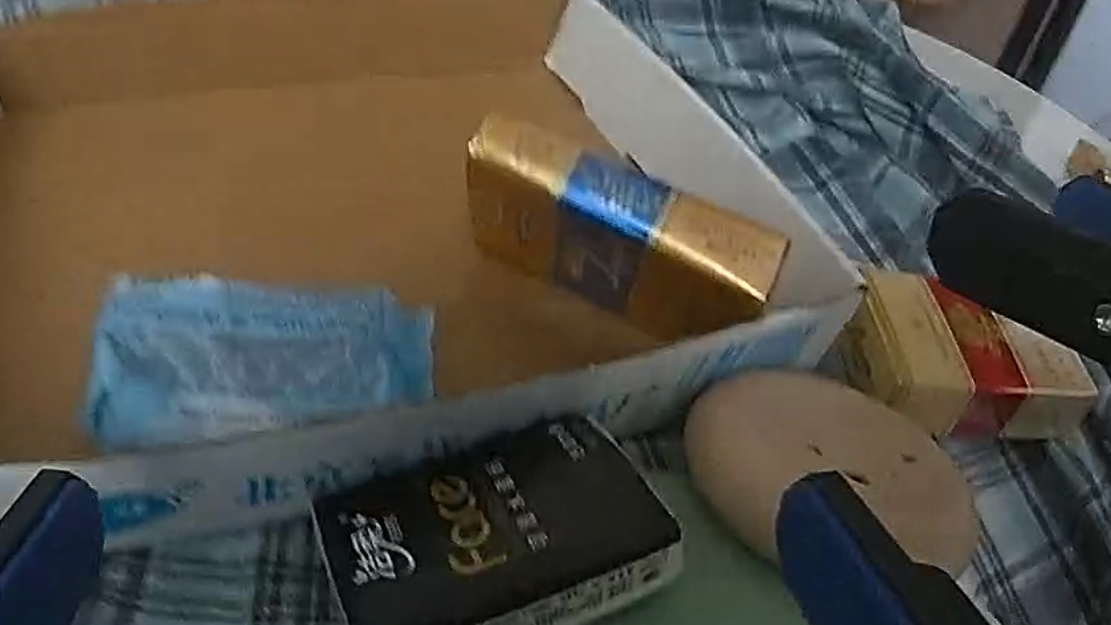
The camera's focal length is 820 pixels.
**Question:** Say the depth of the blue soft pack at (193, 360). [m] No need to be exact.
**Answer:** 0.17 m

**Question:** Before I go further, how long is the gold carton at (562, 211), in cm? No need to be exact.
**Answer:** 9 cm

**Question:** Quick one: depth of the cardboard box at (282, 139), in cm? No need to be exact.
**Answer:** 28 cm

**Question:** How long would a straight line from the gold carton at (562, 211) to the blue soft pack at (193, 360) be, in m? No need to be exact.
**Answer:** 0.10 m

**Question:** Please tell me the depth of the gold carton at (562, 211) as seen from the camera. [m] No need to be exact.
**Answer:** 0.21 m

